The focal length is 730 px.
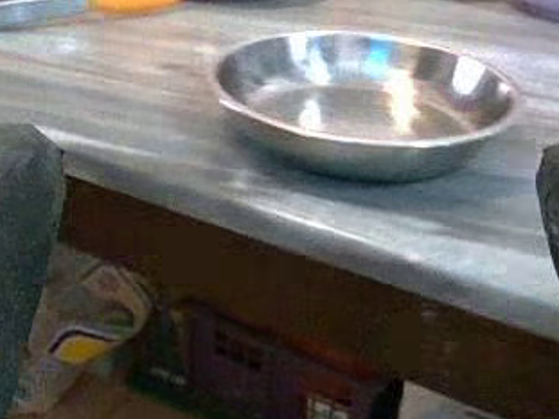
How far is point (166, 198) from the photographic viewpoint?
344 millimetres

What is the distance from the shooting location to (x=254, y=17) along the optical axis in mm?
564

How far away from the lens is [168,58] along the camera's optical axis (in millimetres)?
465

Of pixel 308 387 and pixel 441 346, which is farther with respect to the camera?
pixel 308 387

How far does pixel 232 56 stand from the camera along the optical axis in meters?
0.39

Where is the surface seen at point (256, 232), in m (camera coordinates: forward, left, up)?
(0.325, 0.011, -0.010)

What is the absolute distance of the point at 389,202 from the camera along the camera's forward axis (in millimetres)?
327

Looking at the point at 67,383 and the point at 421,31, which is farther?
the point at 67,383

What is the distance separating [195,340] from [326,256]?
2.674 ft

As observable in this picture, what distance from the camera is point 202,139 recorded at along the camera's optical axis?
36.7 cm

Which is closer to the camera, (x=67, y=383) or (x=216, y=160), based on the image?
(x=216, y=160)

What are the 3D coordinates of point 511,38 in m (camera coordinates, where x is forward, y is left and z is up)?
(0.552, -0.180, 0.133)

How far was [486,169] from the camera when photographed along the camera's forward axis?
1.168 feet

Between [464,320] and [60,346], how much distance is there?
788 mm

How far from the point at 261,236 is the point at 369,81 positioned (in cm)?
13.7

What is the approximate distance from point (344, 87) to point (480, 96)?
0.08 metres

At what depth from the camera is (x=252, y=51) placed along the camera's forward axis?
0.40 m

